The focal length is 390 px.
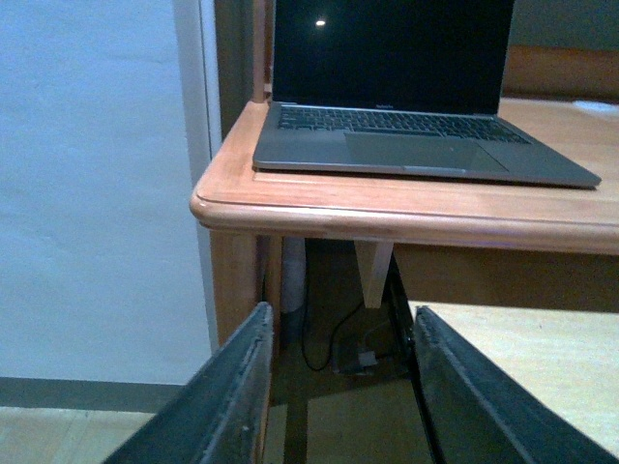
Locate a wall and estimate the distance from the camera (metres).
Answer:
(98,193), 0.612 metres

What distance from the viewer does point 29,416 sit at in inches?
35.31

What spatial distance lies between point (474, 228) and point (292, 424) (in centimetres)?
79.8

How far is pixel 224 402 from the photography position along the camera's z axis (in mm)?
66

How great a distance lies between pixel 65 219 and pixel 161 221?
0.16 metres

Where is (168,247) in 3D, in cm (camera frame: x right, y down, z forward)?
(-24.3, 1.8, 66.8)

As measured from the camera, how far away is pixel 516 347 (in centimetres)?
27.6

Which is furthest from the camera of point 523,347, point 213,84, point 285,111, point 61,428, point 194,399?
point 61,428

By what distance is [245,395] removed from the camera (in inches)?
2.80

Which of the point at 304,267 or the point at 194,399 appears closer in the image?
the point at 194,399

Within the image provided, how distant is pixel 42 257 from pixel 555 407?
2.508ft

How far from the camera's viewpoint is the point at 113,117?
1.824 ft

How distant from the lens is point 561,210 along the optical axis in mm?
295

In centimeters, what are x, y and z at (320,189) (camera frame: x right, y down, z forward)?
(0.9, -3.7, 30.2)

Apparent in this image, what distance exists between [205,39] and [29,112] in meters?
0.27

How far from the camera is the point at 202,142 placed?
1.947 ft

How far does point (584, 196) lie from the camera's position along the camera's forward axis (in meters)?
0.32

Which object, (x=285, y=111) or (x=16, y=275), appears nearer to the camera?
(x=285, y=111)
